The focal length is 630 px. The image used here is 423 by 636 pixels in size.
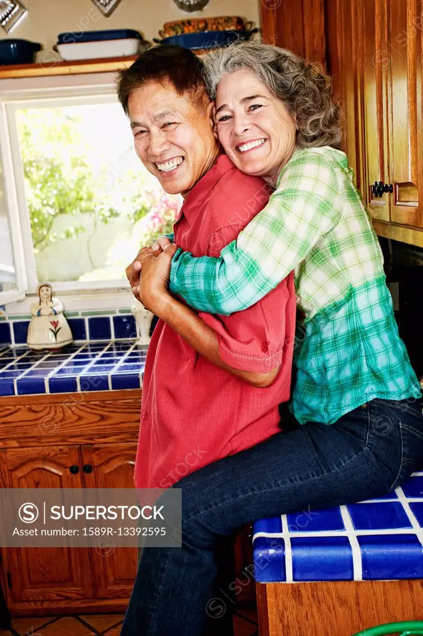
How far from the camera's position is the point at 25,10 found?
270cm

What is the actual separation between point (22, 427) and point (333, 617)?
1.50 meters

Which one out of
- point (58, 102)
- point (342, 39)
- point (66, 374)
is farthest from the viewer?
point (58, 102)

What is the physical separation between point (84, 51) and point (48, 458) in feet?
5.36

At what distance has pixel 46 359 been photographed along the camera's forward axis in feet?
8.49

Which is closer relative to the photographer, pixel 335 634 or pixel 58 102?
pixel 335 634

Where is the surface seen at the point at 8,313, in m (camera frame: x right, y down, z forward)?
(-0.92, -0.02, 2.86)

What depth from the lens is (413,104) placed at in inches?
51.0

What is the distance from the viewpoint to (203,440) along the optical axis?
127cm

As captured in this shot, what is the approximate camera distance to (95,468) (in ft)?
7.70

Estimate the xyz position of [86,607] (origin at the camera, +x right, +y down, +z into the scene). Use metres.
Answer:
(-0.49, 1.12, 2.45)

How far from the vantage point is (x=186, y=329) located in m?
1.26

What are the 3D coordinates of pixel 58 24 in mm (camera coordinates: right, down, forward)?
(-657, -1259, 2711)

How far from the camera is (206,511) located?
119 cm

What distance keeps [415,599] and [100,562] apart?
1569 mm

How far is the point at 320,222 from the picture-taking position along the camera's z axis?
120 centimetres

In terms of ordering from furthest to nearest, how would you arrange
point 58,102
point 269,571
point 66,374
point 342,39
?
point 58,102, point 66,374, point 342,39, point 269,571

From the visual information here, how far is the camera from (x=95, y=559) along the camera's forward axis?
2.41m

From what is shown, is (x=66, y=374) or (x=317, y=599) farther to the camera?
(x=66, y=374)

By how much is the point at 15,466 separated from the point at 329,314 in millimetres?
1554

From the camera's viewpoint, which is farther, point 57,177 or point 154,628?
point 57,177

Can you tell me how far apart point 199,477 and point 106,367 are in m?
1.21

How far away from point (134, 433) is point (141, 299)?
1.10m
